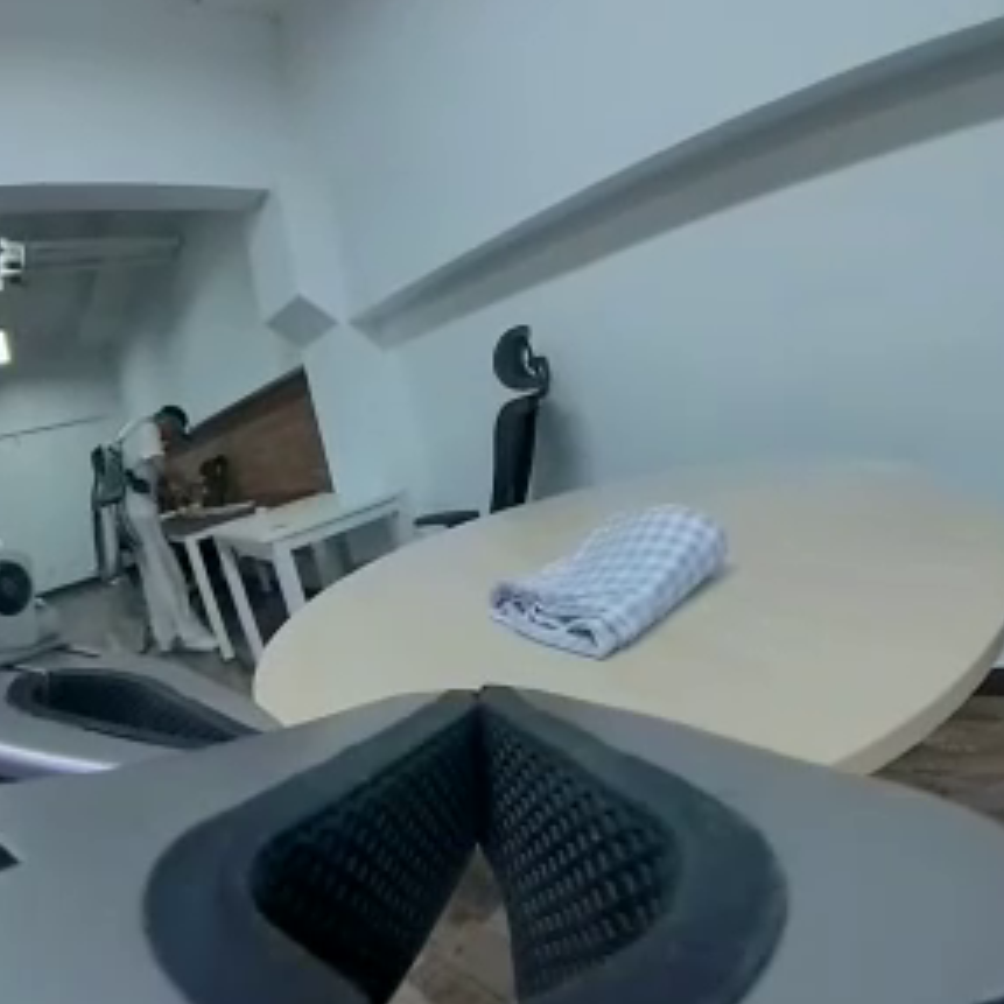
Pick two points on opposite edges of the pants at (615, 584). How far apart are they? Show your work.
Real size ≈ 23.4 cm
Opposite edges: (526, 636), (717, 526)
Size in the image = √((717 - 526)² + (636 - 526)²) = 220 px
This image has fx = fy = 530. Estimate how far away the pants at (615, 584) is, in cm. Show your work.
Distance = focal length × real size / size in the image = 530 × 23.4 / 220 = 56.4 cm
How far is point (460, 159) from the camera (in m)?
1.589
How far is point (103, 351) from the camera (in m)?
5.265
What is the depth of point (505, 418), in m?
1.309
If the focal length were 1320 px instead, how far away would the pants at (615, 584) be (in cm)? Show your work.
Distance = focal length × real size / size in the image = 1320 × 23.4 / 220 = 140.4 cm
